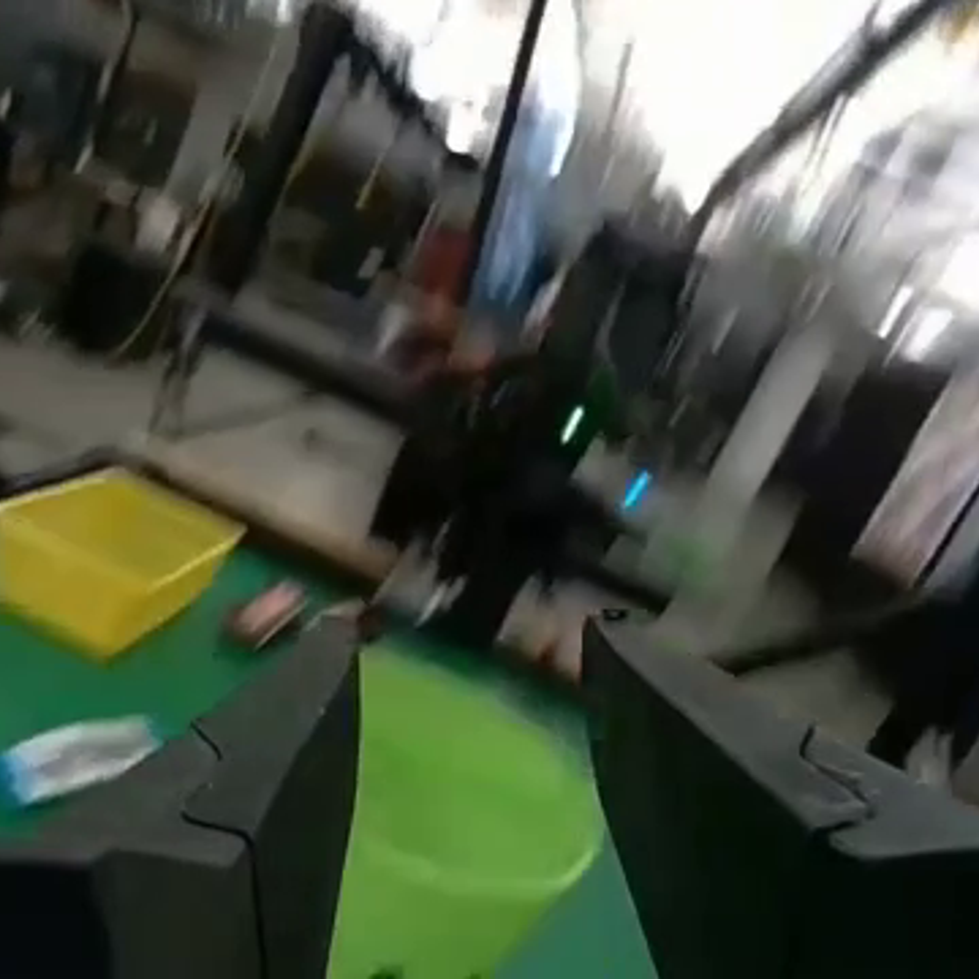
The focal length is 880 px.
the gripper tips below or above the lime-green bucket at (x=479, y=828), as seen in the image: above
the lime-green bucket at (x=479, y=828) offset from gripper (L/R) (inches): right by 1.1
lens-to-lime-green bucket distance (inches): 15.8
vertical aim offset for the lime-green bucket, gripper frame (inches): down by 8.8
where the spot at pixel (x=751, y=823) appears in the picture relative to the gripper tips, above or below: below
